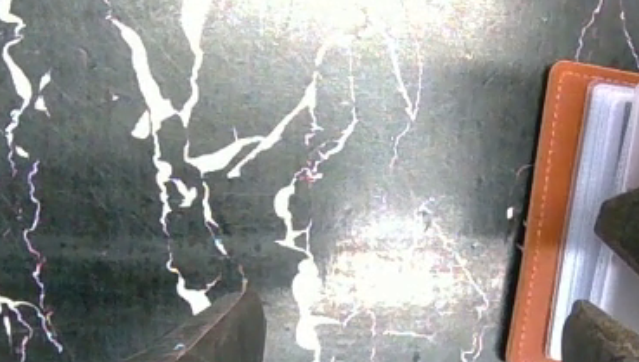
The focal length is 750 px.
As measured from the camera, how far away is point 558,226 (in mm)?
240

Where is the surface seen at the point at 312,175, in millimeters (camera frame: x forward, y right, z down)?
(229, -1, -1)

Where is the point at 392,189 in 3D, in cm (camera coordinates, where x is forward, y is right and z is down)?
(23.4, 2.3, 0.3)

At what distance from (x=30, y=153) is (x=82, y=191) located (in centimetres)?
1.6

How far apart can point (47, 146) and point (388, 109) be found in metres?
0.10

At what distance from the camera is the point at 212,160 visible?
8.79 inches

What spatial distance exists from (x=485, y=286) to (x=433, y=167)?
0.04 m

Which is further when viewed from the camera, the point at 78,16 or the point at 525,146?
the point at 525,146

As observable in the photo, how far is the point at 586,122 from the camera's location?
0.24m

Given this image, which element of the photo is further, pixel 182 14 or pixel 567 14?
pixel 567 14

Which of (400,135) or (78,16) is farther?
(400,135)

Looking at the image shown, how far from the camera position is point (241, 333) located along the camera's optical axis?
0.14 metres

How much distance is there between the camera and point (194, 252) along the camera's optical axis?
226 millimetres

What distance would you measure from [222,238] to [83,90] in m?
0.06

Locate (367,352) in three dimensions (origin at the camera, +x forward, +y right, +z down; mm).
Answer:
(239, 16, 55)

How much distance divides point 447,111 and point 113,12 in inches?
3.96

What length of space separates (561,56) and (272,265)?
4.53 inches

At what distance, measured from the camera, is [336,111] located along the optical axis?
0.749 feet

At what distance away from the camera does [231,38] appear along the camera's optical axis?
0.22m

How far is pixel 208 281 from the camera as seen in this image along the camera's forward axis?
227 millimetres

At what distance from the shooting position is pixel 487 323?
0.25 meters
